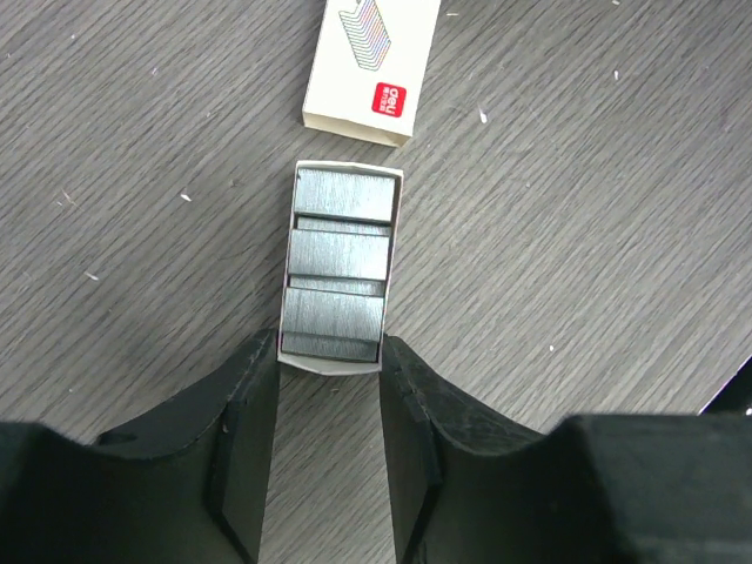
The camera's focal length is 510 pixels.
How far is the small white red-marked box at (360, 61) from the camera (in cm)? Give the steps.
Actual size ≈ 3.0 cm
Edge pixels: (317, 52), (424, 75)
Size in the image = √((424 − 317)² + (75 − 52)²) = 109 px
Distance from the camera = focal length × actual size / size in the image = 510 × 3.0 / 109 = 14.0 cm
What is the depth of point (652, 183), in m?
0.171
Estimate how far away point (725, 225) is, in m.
0.176
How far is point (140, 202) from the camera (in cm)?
14.6
